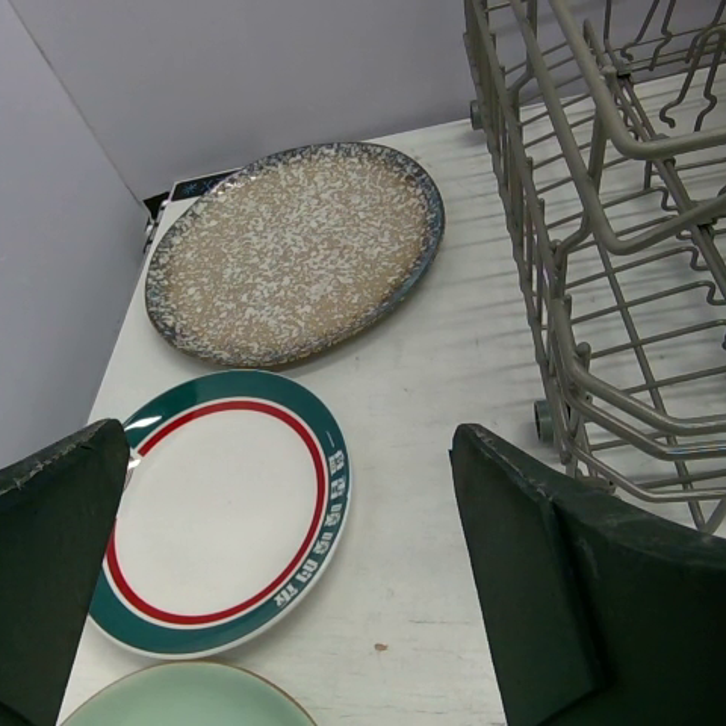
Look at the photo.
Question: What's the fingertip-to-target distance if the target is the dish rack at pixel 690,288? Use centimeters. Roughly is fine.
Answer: 35

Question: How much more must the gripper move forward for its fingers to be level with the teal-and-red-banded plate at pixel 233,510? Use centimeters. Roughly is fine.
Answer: 9

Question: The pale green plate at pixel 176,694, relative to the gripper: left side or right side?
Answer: left

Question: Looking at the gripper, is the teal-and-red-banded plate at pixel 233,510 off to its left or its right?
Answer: left

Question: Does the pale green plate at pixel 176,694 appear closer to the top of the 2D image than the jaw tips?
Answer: no

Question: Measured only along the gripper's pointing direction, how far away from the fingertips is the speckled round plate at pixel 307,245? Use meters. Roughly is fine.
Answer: 0.34

